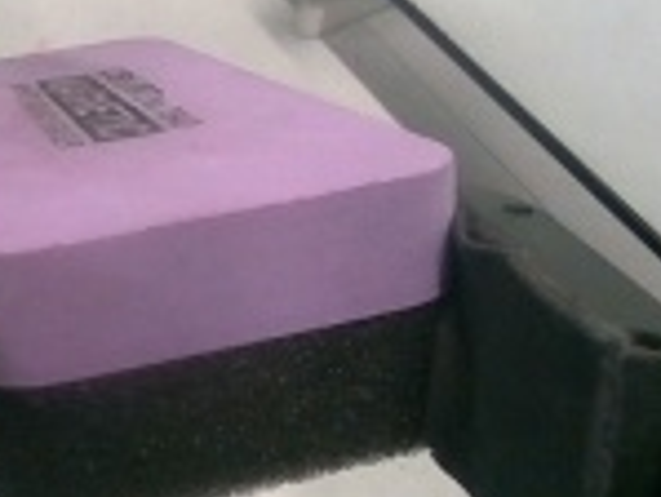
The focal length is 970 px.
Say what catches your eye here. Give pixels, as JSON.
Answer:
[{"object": "eraser", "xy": [153, 188]}]

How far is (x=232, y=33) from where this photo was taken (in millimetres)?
266

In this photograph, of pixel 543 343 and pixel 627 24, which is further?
pixel 627 24

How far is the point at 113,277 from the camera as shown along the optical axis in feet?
0.24

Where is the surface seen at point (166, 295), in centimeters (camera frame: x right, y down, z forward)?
(-1.3, 0.4, 7.7)

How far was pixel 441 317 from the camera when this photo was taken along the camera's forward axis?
9.4cm

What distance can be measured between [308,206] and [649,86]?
0.12 metres

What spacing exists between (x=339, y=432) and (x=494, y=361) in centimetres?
1.5

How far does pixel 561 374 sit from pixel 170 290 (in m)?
0.03

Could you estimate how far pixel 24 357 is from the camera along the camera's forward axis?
0.07 metres

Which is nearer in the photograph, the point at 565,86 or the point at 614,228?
the point at 565,86

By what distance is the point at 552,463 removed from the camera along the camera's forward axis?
0.265 ft

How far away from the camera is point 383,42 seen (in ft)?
0.85

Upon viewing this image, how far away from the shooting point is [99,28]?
0.27m

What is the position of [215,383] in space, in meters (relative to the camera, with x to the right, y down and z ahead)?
(-0.010, 0.011, 0.083)

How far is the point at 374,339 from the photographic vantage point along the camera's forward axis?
89mm

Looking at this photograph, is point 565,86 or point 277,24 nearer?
point 565,86
